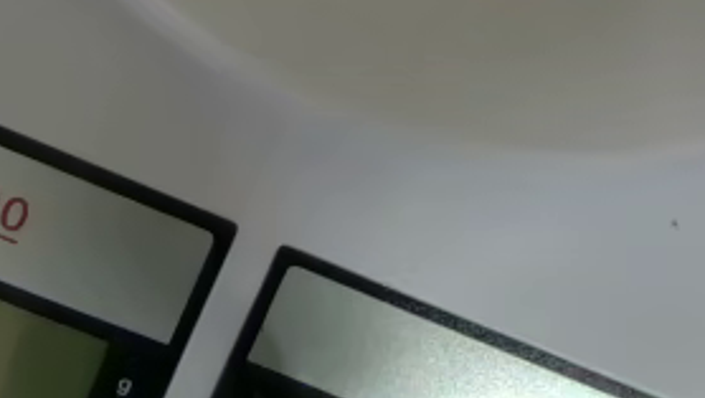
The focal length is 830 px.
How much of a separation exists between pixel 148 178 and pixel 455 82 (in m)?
0.04

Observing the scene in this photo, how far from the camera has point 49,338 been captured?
0.10 m

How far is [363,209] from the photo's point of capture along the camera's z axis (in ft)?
0.33

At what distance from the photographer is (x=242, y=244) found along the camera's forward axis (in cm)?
9.8

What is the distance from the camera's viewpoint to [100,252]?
9.6cm

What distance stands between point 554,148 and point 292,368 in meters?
0.04

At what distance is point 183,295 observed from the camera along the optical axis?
0.10m

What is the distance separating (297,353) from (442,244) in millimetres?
22

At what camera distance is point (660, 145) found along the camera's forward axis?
93mm

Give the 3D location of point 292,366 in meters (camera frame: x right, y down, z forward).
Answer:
(-0.008, 0.021, 0.102)

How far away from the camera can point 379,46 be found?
0.281 feet

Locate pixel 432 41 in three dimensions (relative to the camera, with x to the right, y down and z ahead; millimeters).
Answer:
(8, -16, 86)

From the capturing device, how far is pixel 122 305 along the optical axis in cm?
9.8

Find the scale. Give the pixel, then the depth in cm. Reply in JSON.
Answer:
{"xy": [554, 163], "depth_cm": 9.2}

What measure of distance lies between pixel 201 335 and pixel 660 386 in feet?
0.19
